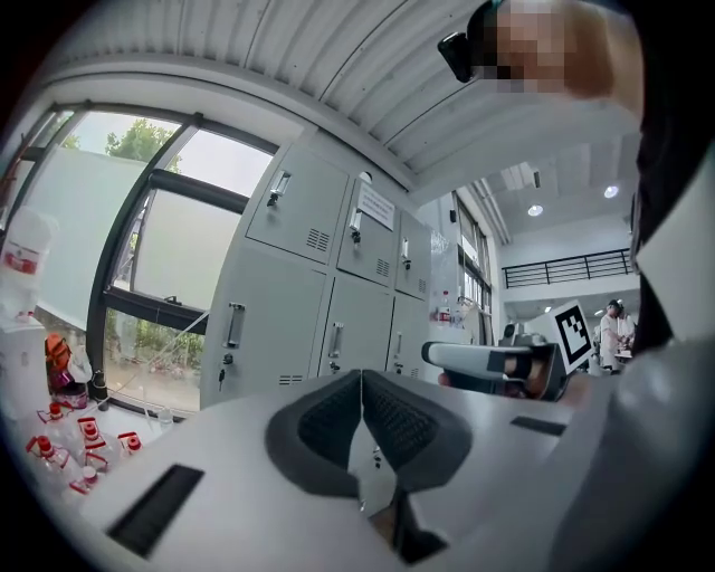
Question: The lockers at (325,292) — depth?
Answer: 525 millimetres

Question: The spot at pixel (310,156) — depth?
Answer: 539 millimetres

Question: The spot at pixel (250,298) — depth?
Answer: 391 millimetres

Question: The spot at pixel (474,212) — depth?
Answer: 4098 millimetres

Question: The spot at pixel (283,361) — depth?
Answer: 417 millimetres

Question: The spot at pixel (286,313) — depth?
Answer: 445 millimetres

